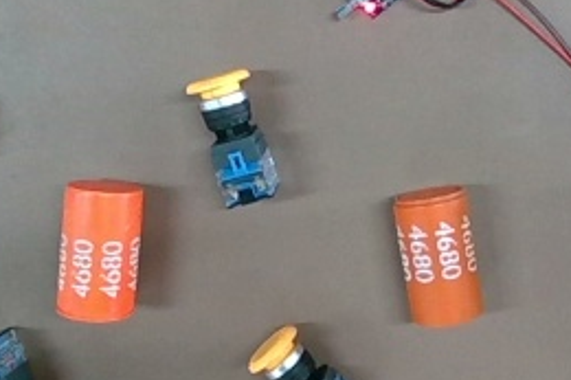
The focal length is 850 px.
From the image, the width of the orange cylinder @ [435, 242] is estimated at 1.7in.
Measured along its longest side, the orange cylinder @ [435, 242] is about 3.2in.
The camera sees the orange cylinder @ [435, 242] at a depth of 19.9in.
